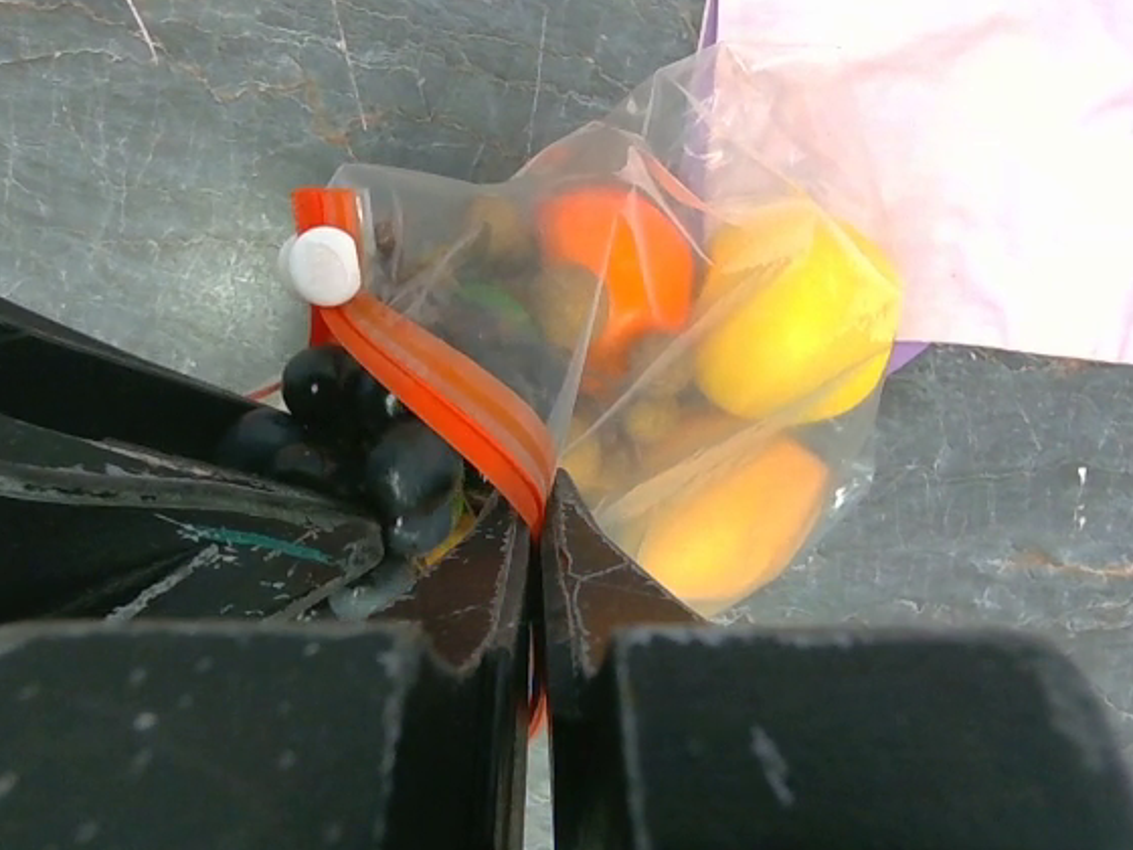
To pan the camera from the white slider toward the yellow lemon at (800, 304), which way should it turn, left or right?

Right.

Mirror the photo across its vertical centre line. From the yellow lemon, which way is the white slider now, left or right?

Right.

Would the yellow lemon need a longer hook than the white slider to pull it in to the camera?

Yes.

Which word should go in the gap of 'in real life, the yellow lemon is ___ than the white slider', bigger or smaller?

Bigger.

